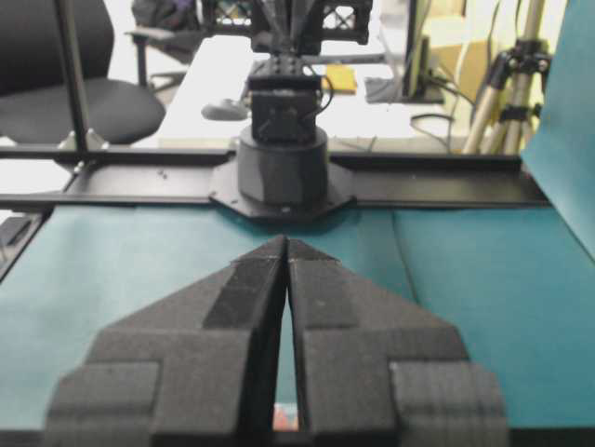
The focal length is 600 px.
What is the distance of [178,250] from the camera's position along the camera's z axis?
2.275ft

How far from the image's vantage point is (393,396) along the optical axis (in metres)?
0.077

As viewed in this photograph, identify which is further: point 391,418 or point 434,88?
point 434,88

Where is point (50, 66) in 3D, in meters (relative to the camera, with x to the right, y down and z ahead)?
(-0.790, -0.538, 1.962)

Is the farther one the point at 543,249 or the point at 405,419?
the point at 543,249

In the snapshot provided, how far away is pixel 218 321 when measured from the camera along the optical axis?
0.309 ft

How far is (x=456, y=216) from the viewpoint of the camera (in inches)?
30.63

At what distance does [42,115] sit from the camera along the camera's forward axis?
1.772m

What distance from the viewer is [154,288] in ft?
2.061

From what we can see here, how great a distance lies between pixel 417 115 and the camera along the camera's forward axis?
1.245m

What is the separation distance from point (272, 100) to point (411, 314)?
0.589 meters

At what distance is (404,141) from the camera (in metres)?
1.136

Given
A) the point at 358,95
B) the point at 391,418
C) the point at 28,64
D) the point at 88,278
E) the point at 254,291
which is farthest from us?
the point at 28,64

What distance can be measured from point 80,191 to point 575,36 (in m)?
0.650

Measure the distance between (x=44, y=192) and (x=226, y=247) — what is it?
11.95 inches

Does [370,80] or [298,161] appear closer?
[298,161]

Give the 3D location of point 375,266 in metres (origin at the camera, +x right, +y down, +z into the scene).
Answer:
(0.090, 0.038, 0.665)

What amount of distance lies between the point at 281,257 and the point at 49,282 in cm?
55.8

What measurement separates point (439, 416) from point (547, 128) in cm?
80.3

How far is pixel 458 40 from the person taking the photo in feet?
4.843

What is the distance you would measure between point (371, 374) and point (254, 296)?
0.034 m

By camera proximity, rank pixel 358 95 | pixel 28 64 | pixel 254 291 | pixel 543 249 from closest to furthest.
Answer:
pixel 254 291, pixel 543 249, pixel 358 95, pixel 28 64

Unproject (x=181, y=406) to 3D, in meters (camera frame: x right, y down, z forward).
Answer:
(-0.014, 0.022, 0.078)
